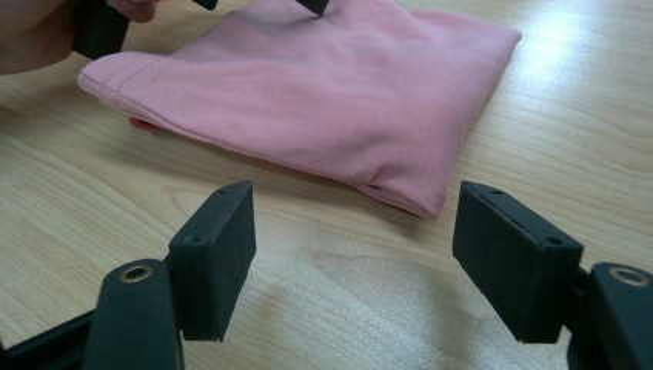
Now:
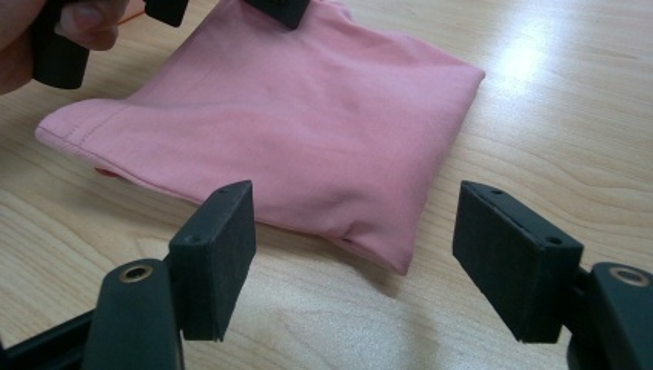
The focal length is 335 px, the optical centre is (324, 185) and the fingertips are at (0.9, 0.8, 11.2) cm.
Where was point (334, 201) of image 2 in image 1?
[363, 143]
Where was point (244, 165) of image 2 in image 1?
[272, 112]
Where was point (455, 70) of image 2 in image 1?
[489, 31]
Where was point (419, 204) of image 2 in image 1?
[455, 149]
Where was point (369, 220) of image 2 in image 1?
[400, 162]
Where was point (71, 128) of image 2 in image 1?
[109, 75]
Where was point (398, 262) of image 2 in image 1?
[429, 204]
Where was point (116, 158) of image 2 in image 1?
[150, 103]
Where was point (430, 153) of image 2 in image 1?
[464, 100]
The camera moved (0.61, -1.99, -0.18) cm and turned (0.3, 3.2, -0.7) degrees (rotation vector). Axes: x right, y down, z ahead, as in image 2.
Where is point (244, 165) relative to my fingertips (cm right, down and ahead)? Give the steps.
Same point in image 1: (272, 112)
Lens distortion: small
Without the rotation = (272, 112) rotated by (-0.3, -3.2, 0.7) degrees = (254, 112)
Parallax in y = 112 - 165 = -53 px
Pixels from centre = 112 - 185 = -73 px
Depth = (focal length * move down - pixels from centre * move ahead) / parallax = (335 * (-1.99) - (-73) * (-0.18)) / (-53) = (-666.65 - 13.14) / (-53) = -679.79 / (-53) = 12.8 cm
Right of the camera = (x - centre x) * depth / focal length = (244 - 324) * 12.8 / 335 = -3.1 cm
Down from the camera = (y - centre y) * depth / focal length = (165 - 185) * 12.8 / 335 = -0.8 cm
From the fingertips = (right, down, depth) - fingertips = (-3.1, -0.8, 12.8) - (0.9, 0.8, 11.2) = (-4.0, -1.6, 1.6) cm
If I closed now, would that point be between the fingertips? no
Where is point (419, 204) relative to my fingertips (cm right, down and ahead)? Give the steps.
Same point in image 1: (455, 149)
Lens distortion: small
Without the rotation = (455, 149) rotated by (-0.3, -3.2, 0.7) degrees = (434, 153)
Parallax in y = 153 - 204 = -51 px
Pixels from centre = 153 - 185 = -32 px
Depth = (focal length * move down - pixels from centre * move ahead) / parallax = (335 * (-1.99) - (-32) * (-0.18)) / (-51) = (-666.65 - 5.76) / (-51) = -672.41 / (-51) = 13.2 cm
Right of the camera = (x - centre x) * depth / focal length = (419 - 324) * 13.2 / 335 = 3.7 cm
Down from the camera = (y - centre y) * depth / focal length = (204 - 185) * 13.2 / 335 = 0.7 cm
From the fingertips = (right, down, depth) - fingertips = (3.7, 0.7, 13.2) - (0.9, 0.8, 11.2) = (2.8, -0.1, 2.0) cm
If I closed now, would that point be between the fingertips? no
